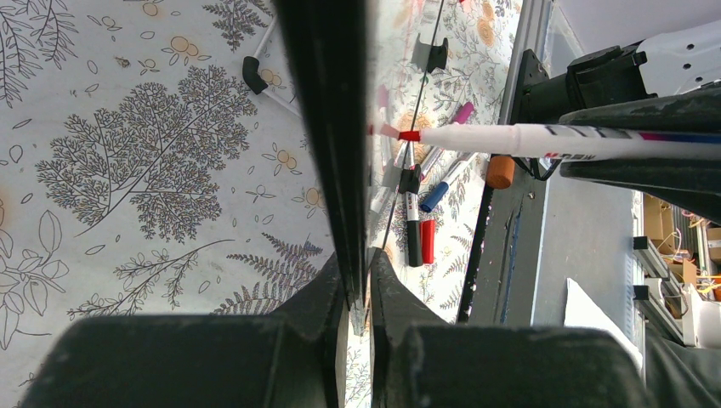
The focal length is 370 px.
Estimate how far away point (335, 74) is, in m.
0.044
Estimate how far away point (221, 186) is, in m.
0.234
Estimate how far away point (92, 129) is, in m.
0.194
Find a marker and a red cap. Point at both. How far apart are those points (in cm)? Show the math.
Marker: at (521, 140), depth: about 10.7 cm
Red cap: at (428, 224), depth: about 34.4 cm
Offset across the image: about 3.9 cm
Depth offset = 34.4 - 10.7 = 23.7 cm
Straight-line distance = sqrt(offset across the image^2 + depth offset^2) = sqrt(3.9^2 + 23.7^2) = 24.0 cm
